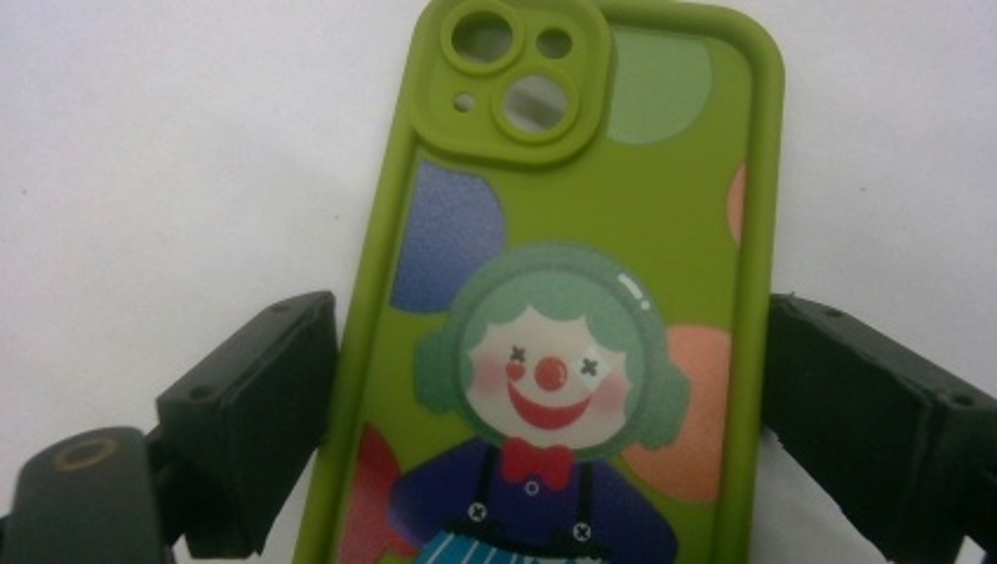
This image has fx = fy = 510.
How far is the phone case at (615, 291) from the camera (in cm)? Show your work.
True size: about 7.6 cm
Edge pixels: (358, 273), (766, 303)
Size in pixels = sqrt((766 - 358)^2 + (303 - 273)^2) = 409 px
Depth = focal length * true size / size in pixels = 510 * 7.6 / 409 = 9.5 cm
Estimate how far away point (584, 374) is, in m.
0.092
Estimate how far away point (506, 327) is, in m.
0.095
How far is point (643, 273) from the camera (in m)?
0.095
